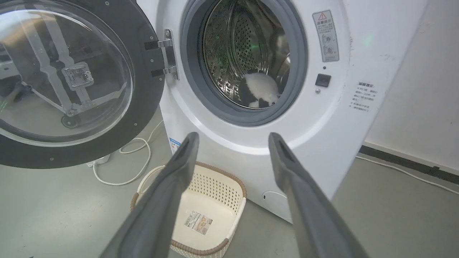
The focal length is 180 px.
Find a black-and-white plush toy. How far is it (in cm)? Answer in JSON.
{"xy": [259, 91], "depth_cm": 63.9}
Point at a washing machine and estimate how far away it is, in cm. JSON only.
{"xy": [77, 47], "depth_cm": 33.4}
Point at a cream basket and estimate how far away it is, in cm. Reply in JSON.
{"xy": [214, 195], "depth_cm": 63.5}
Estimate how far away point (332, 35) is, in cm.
28.1
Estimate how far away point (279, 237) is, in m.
0.550
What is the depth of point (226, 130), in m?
0.539
